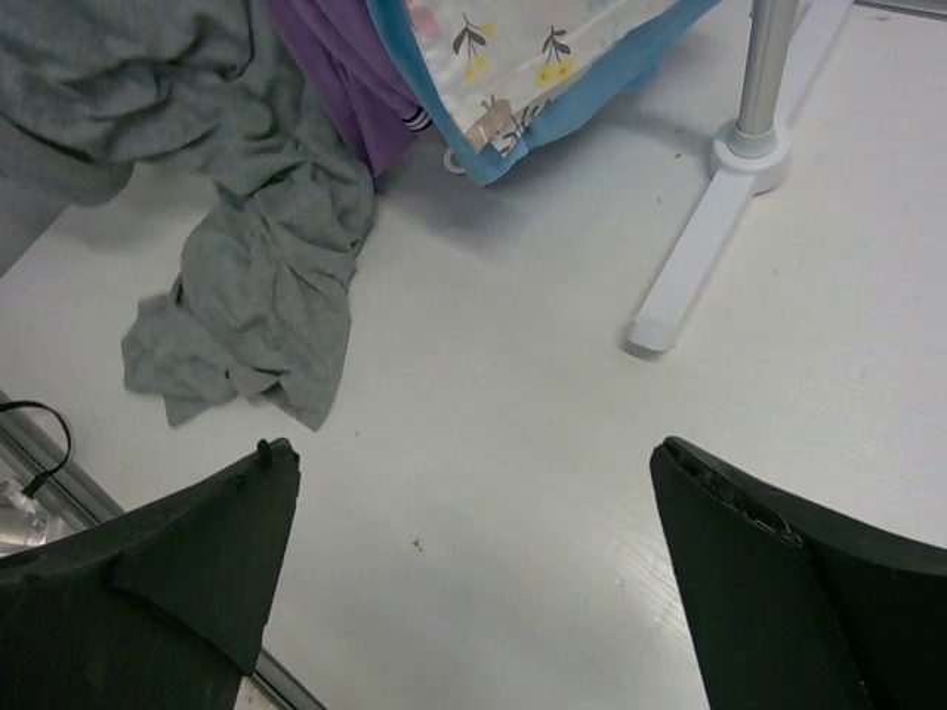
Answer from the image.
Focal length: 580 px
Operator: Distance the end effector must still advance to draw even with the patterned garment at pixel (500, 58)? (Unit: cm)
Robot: Approx. 25.2 centimeters.
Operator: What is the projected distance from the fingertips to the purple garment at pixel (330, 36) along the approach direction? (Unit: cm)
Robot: 30.4 centimeters in the pointing direction.
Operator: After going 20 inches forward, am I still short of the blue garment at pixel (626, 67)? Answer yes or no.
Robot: no
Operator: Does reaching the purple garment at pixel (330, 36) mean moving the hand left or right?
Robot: It's left for the purple garment at pixel (330, 36).
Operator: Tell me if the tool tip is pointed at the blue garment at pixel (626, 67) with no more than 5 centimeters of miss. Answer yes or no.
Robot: no
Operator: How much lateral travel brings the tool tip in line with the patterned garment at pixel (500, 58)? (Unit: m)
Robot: Roughly 0.015 meters right.
